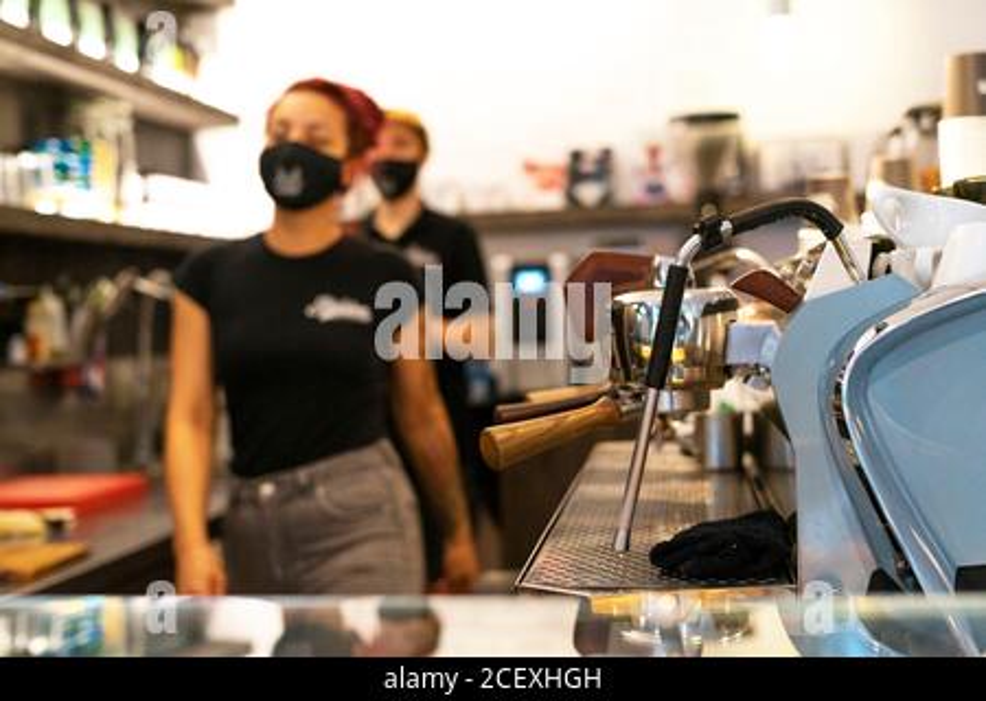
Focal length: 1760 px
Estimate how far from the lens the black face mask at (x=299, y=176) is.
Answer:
Looks like 279.1 centimetres.
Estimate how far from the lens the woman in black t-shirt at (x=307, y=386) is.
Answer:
Looks like 345.5 centimetres.
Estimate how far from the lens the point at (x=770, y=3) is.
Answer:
Looks like 249.1 centimetres.
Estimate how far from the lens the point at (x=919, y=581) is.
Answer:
Looks like 216.1 centimetres.
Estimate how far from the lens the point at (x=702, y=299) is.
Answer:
Looks like 236.2 centimetres.
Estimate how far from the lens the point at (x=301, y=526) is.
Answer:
Looks like 348.8 centimetres.
